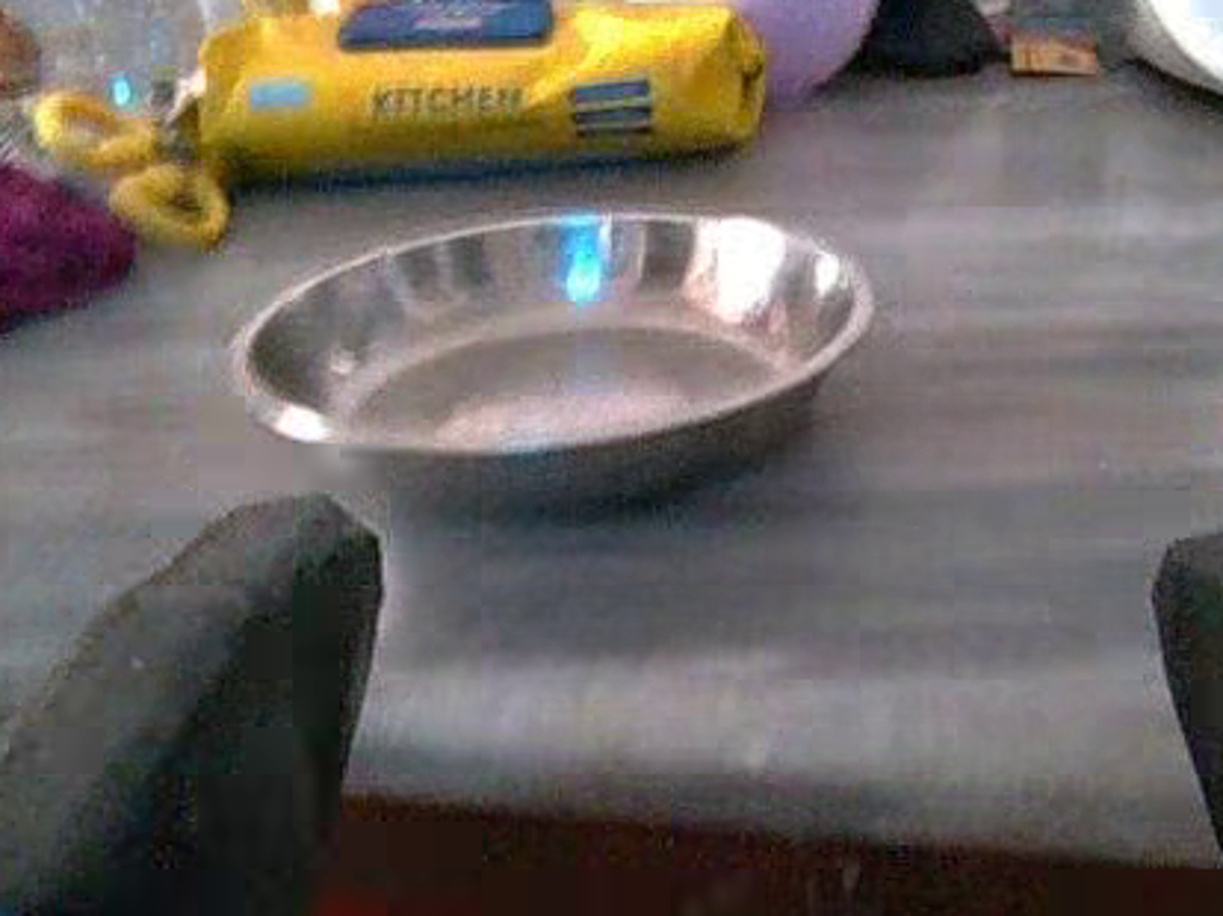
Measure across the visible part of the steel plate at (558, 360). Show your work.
Real size ≈ 14.6 cm
Edge pixels: (250, 408), (872, 313)
Size in pixels = √((872 - 250)² + (408 - 313)²) = 629 px
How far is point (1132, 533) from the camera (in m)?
0.251
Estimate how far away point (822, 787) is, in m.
0.197
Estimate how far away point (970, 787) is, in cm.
19.2
